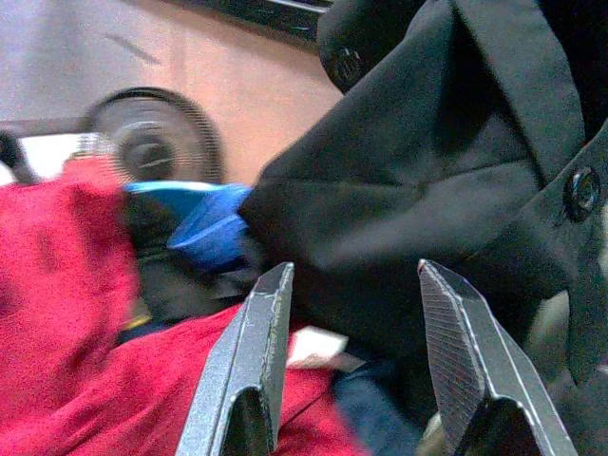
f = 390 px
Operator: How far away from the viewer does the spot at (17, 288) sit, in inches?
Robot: Roughly 9.3 inches from the viewpoint.
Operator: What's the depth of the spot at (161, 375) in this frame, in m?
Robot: Close to 0.181 meters.
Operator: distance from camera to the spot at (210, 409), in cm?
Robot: Close to 6.4 centimeters.
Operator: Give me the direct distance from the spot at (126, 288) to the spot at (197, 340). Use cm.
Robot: Somewhere around 14.1 centimeters.
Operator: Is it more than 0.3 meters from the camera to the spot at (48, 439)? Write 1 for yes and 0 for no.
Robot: 0
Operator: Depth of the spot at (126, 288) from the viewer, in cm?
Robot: 30.2 centimeters, roughly.
